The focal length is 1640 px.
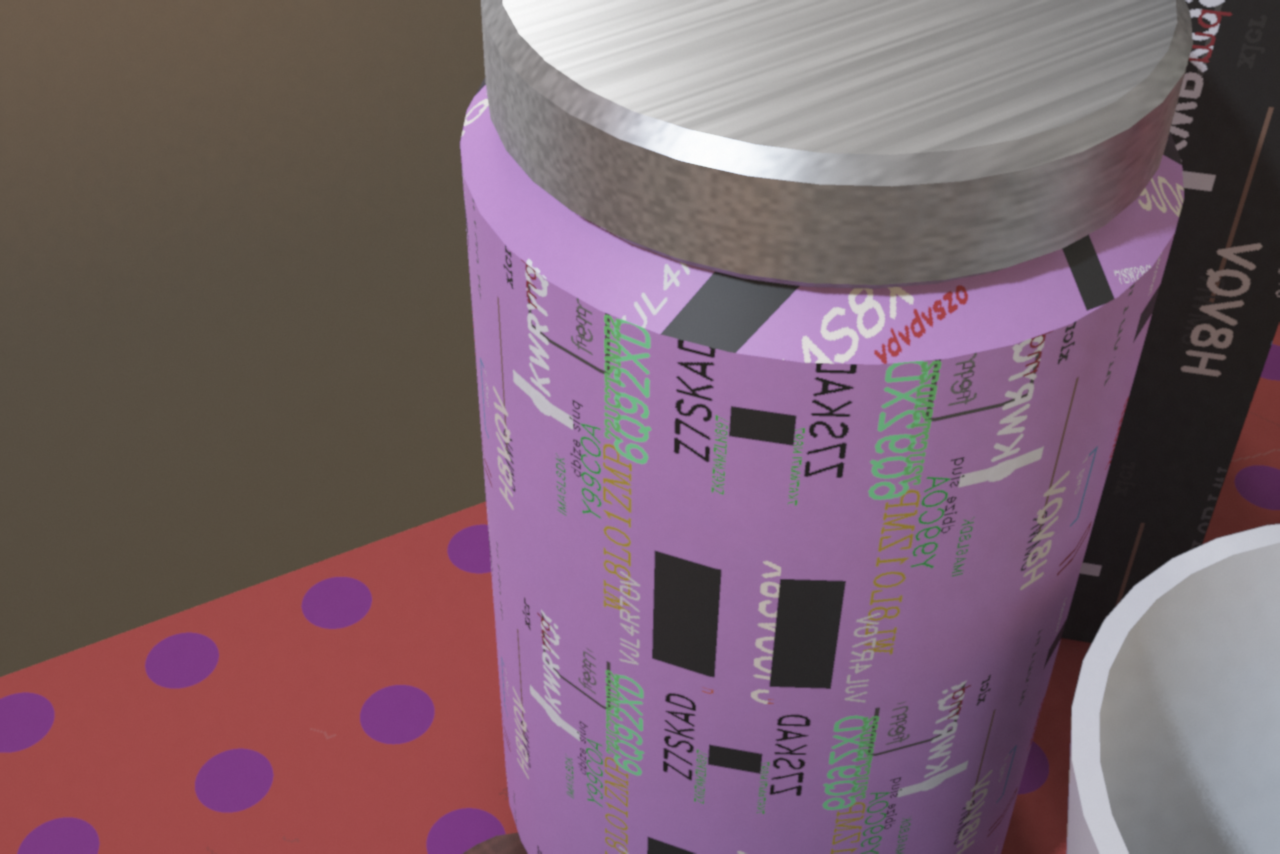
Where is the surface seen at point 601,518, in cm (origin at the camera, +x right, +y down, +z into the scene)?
(-0.4, 1.0, 18.1)

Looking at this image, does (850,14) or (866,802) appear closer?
(850,14)

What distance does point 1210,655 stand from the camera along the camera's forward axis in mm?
209

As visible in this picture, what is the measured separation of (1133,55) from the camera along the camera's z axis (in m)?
0.160

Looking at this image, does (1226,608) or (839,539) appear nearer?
(839,539)

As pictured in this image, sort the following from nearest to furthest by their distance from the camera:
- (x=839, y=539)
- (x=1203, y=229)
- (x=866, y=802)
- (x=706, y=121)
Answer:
(x=706, y=121) < (x=839, y=539) < (x=866, y=802) < (x=1203, y=229)

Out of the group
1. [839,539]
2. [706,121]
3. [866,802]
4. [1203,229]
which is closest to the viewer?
[706,121]

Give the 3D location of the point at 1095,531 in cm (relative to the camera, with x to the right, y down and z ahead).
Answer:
(7.6, 1.7, 27.2)

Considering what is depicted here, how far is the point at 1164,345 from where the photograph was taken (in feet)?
0.803

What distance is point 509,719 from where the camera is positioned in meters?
0.235

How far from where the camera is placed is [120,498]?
673 mm

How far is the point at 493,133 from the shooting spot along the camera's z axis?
0.178 metres

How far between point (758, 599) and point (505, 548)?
0.041 metres

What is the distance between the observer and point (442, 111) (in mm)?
635

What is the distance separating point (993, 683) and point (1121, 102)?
7.7 cm

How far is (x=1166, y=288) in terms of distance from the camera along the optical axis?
0.238 metres

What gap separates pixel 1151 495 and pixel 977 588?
0.306ft

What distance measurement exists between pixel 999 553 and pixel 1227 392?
0.085 metres

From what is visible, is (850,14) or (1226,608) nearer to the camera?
(850,14)

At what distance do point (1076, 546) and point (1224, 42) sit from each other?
70mm

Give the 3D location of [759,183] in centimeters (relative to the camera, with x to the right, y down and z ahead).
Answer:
(1.1, -2.2, 14.7)

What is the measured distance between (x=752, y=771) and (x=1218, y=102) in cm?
10.7

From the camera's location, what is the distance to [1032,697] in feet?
0.702
